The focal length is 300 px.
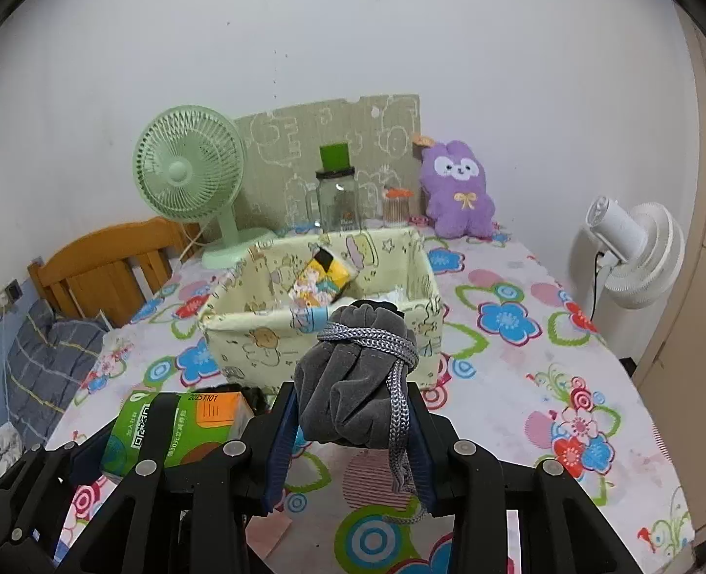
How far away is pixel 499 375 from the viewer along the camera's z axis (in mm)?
254

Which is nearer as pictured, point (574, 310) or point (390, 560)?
point (390, 560)

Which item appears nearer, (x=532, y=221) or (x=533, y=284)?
(x=533, y=284)

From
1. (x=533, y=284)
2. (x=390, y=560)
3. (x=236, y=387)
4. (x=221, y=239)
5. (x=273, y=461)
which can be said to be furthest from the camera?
(x=221, y=239)

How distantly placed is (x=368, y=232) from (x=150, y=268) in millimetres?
710

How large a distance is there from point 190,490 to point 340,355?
0.224ft

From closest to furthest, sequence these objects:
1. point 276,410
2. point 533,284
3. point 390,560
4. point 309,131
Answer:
point 276,410, point 390,560, point 533,284, point 309,131

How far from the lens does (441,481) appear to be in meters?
0.06

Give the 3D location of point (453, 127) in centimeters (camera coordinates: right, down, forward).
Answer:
(21.7, -35.0, 56.6)

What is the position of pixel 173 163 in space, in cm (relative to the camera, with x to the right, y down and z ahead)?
(-28.4, -20.5, 39.3)

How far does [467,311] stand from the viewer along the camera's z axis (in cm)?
34.5

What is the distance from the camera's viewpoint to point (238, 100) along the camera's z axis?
21.28 inches

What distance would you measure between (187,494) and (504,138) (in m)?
0.75

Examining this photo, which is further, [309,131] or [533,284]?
[309,131]

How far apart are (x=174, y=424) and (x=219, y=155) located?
16.93 inches

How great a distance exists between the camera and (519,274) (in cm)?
40.7

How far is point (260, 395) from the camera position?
0.25m

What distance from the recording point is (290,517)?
164 millimetres

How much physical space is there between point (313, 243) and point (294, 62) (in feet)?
1.53

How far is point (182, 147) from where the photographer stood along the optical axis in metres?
0.39

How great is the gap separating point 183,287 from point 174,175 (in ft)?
0.69

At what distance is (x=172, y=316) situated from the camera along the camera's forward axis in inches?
16.47

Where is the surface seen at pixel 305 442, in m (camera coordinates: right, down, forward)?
(-0.039, 0.126, 0.221)
